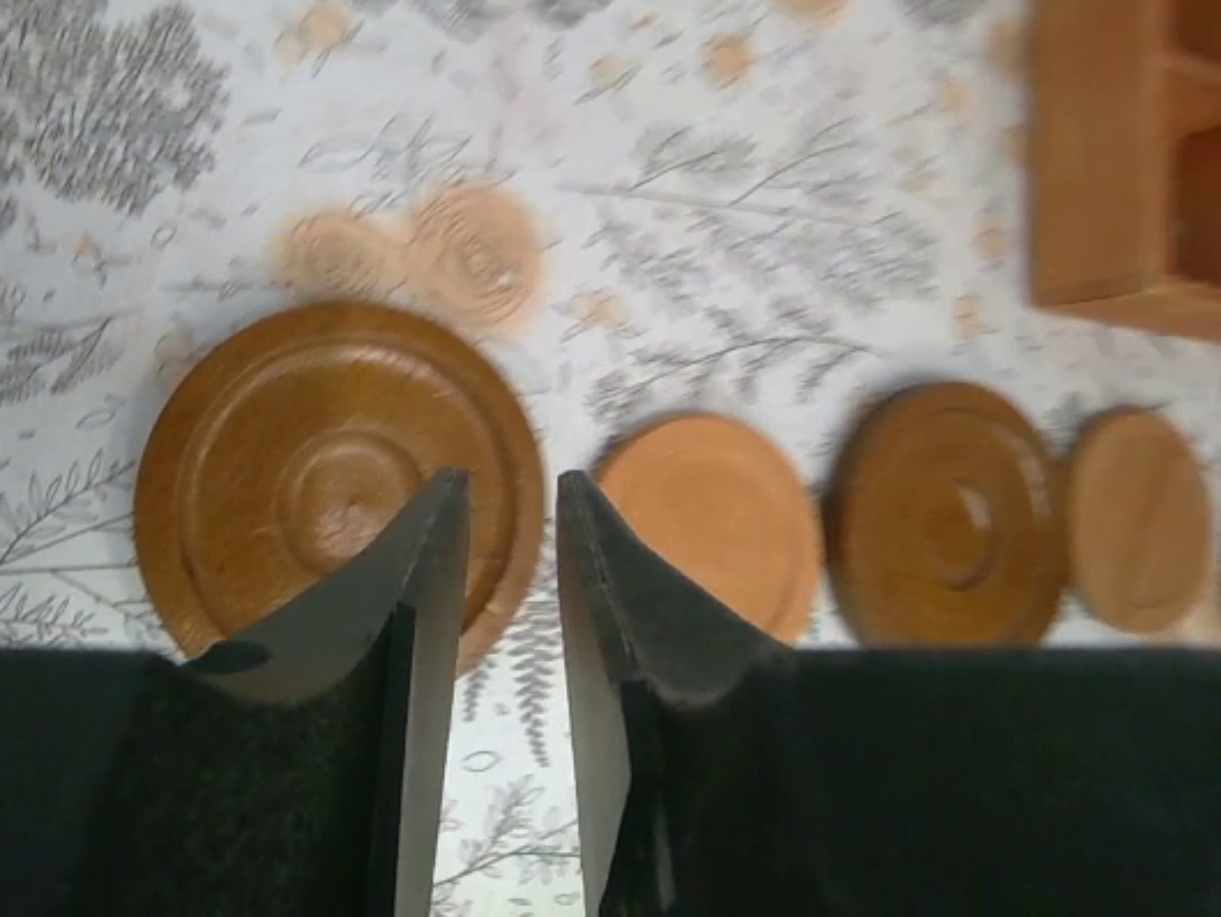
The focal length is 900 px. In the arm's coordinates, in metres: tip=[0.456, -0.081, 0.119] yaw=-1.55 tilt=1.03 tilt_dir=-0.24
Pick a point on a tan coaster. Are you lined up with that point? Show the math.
Tan coaster: pixel (710, 514)
Spot straight below the gripper: (367, 481)
Offset right in the picture ≈ 0.109 m
Offset up in the picture ≈ -0.011 m
Picture right, in the arm's axes = (cos(yaw), sin(yaw)) = (cos(-1.55), sin(-1.55)) = (0.021, -1.000)
Picture up, in the arm's axes = (-sin(yaw), cos(yaw)) = (1.000, 0.021)
Move = offset right · picture right + offset up · picture up = 0.109 · (0.021, -1.000) + (-0.011) · (1.000, 0.021) = (-0.009, -0.109) m
Goal = tip + move = (0.456, -0.081) + (-0.009, -0.109) = (0.447, -0.190) m
Distance to move = √((-0.009)² + (-0.109)²) = 0.109 m
Lined up (within 0.02 m)? 0.109 ≥ 0.02, so no
